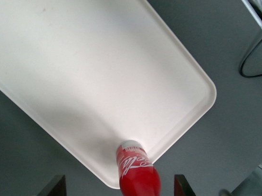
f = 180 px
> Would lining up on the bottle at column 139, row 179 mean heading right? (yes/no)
yes
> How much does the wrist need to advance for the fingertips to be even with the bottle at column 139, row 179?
approximately 1.7 inches
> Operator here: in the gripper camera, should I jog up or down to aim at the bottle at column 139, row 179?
down
